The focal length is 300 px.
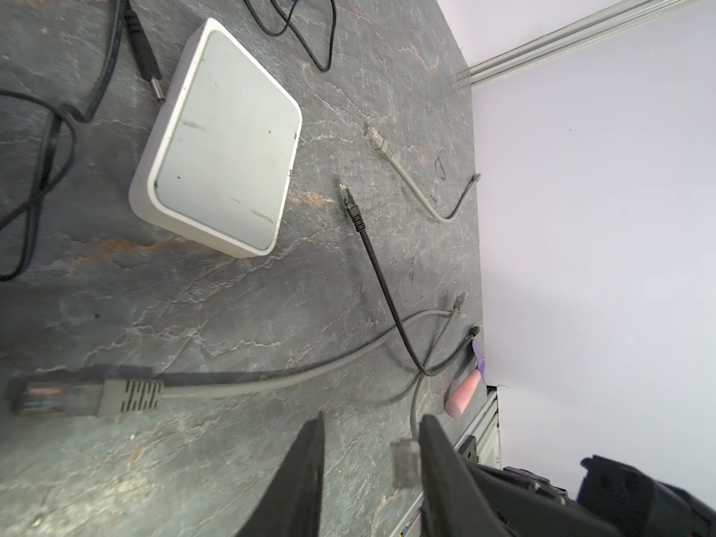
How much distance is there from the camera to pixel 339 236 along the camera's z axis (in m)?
0.268

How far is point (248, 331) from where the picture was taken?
0.624ft

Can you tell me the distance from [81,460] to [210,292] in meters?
0.081

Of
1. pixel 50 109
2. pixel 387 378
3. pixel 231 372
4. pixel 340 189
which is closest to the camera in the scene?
pixel 50 109

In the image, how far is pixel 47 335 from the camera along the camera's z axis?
120 mm

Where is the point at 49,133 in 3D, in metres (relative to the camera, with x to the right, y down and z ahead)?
(-0.123, -0.051, 0.123)

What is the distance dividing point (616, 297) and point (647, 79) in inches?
15.81

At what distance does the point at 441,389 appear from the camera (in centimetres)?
43.6

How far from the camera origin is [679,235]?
1.790ft

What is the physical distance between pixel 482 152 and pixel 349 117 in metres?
0.559

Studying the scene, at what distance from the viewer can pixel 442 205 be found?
0.486 metres

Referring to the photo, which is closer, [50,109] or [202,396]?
[50,109]

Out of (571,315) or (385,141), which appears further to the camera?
(571,315)

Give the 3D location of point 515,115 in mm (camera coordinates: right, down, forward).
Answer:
(371, -337, 697)

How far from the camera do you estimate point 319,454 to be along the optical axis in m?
0.084

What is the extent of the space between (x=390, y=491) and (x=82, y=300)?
309 millimetres

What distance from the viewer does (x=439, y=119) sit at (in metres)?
0.500
